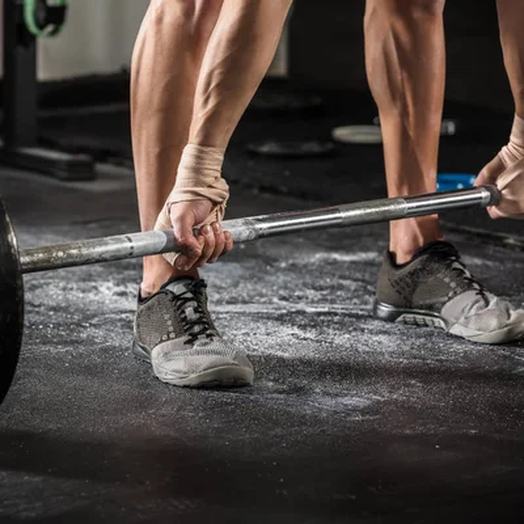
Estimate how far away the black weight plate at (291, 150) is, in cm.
576.7
